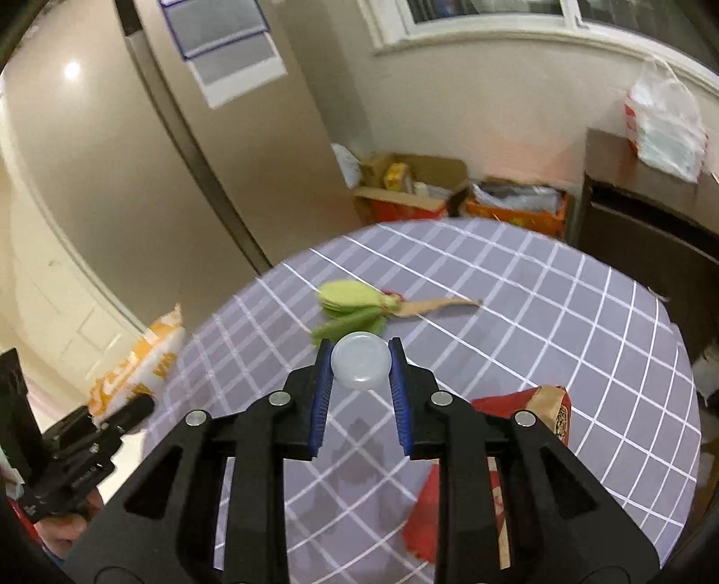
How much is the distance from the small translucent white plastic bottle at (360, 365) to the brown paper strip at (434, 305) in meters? 0.148
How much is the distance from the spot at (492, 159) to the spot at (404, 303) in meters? 0.993
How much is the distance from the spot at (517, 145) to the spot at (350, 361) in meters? 1.074
